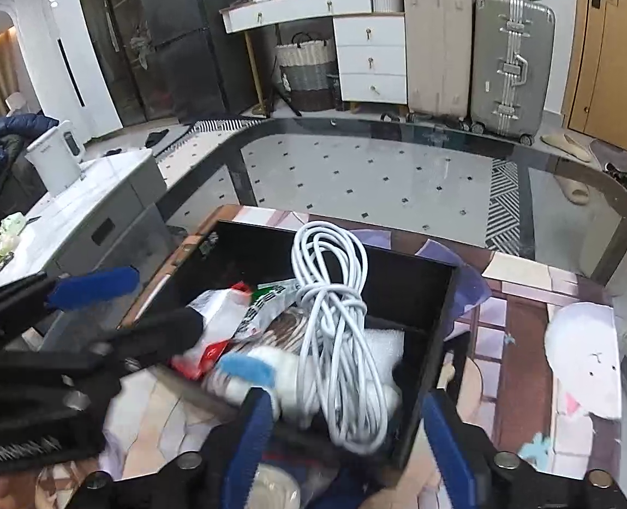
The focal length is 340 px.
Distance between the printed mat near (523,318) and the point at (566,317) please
roughly 1.7 in
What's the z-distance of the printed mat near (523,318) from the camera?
roughly 8.9 in
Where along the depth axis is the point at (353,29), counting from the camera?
roughly 53.0 in
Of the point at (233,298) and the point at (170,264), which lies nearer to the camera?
the point at (233,298)
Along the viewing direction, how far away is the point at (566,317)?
roughly 8.5 in
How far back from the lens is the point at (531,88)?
roughly 43.6 in
